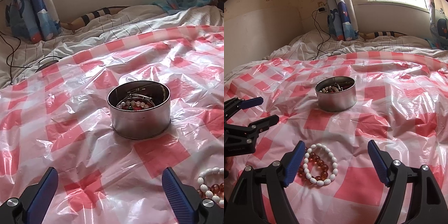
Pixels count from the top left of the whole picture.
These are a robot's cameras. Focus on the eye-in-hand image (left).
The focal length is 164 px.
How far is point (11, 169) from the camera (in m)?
0.22
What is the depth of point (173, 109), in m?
0.27
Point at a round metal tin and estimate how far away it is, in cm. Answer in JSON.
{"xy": [140, 116], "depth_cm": 21.5}
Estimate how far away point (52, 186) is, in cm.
10.6
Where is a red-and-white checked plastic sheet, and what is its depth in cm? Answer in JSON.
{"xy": [4, 140], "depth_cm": 26.8}
